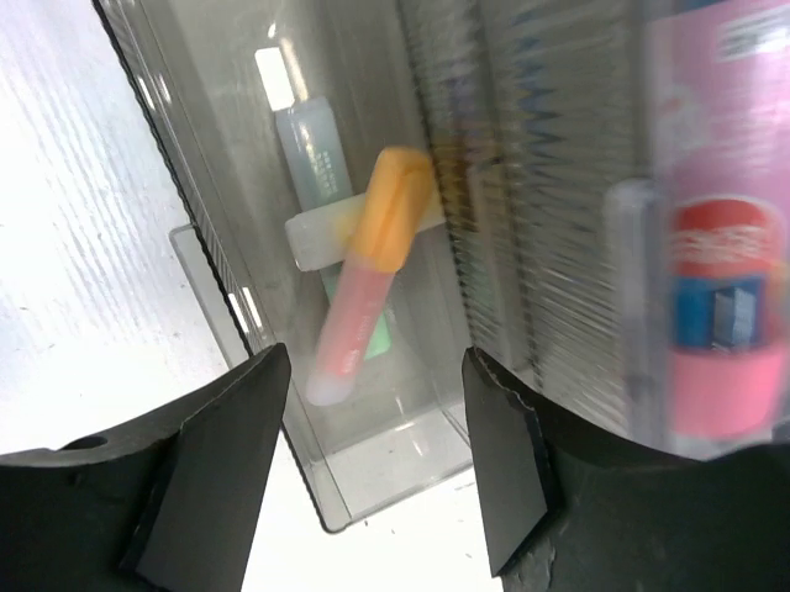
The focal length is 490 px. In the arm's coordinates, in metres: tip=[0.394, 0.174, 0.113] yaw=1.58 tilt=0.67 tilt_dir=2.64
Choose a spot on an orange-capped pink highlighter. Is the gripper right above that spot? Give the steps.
Orange-capped pink highlighter: at (401, 181)
Where the gripper would land: (312, 279)
Gap right in the picture ≈ 0.023 m
Gap up in the picture ≈ 0.049 m
Picture right, in the arm's axes = (cos(yaw), sin(yaw)) = (cos(1.58), sin(1.58)) = (-0.009, 1.000)
Picture up, in the arm's axes = (-sin(yaw), cos(yaw)) = (-1.000, -0.009)
Move = gap right × picture right + gap up × picture up = 0.023 × (-0.009, 1.000) + 0.049 × (-1.000, -0.009) = (-0.049, 0.023) m
Goal = tip + move = (0.394, 0.174) + (-0.049, 0.023) = (0.345, 0.197) m
Length of the move = √((-0.049)² + 0.023²) = 0.054 m
Lined up (within 0.02 m)? 0.054 ≥ 0.02, so no
